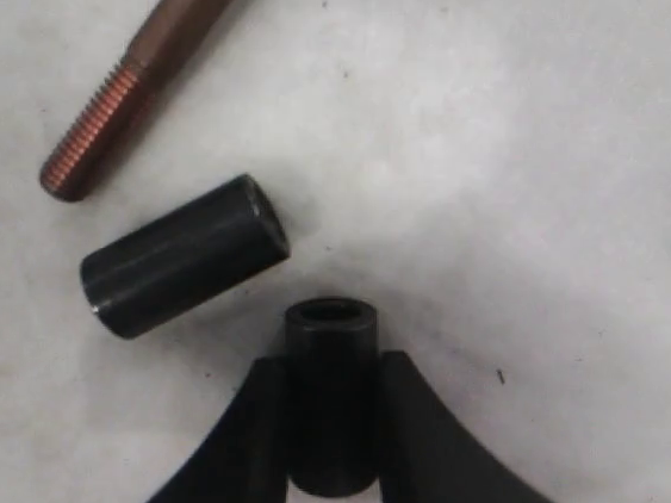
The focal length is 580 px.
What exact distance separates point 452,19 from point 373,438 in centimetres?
8.0

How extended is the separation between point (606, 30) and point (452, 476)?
85 mm

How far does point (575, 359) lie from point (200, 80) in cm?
9.5

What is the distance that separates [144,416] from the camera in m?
0.12

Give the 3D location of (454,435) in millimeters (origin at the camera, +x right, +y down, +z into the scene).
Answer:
(17, 27, 88)

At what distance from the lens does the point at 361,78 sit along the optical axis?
0.359 feet

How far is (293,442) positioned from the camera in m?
0.11

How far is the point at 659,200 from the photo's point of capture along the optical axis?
11.8 cm

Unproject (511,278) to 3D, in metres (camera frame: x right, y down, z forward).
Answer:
(0.036, 0.005, 0.121)

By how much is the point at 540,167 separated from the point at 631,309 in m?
0.04

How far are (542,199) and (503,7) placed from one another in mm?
37

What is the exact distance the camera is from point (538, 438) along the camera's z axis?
13.0 centimetres

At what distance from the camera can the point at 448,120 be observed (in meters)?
0.11

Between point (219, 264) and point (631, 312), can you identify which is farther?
point (631, 312)

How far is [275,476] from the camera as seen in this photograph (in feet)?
0.32

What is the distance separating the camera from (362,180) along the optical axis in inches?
4.50

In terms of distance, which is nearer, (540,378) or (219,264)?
(219,264)

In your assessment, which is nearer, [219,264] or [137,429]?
[219,264]

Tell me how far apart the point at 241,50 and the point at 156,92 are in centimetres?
1.7

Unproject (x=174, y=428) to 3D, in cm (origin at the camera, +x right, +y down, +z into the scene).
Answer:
(-3.4, 3.7, 12.5)

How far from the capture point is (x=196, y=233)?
100 mm
